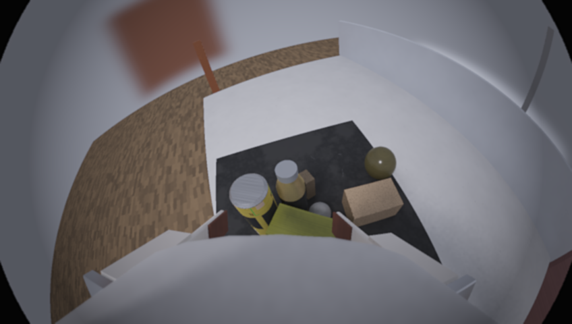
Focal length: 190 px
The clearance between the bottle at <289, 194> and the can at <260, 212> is 1 centimetre.
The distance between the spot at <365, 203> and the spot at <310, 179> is 10 centimetres.
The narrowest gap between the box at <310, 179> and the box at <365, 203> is 5 centimetres.
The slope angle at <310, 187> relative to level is 90°.
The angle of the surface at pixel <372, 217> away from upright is 1°.
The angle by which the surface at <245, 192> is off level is 0°.
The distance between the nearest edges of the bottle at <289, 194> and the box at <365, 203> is 7 centimetres.
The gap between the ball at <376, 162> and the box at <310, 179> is 11 centimetres.
